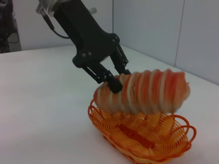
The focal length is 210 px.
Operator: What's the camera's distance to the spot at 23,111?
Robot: Roughly 40.9 cm from the viewpoint.
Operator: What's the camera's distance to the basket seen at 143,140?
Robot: Roughly 31.2 cm from the viewpoint.
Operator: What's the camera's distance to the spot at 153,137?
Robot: Roughly 31.3 cm from the viewpoint.
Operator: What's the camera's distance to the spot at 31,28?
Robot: Roughly 80.2 cm from the viewpoint.
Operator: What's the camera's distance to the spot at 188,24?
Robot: Roughly 56.7 cm from the viewpoint.
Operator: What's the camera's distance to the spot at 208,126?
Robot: Roughly 36.5 cm from the viewpoint.
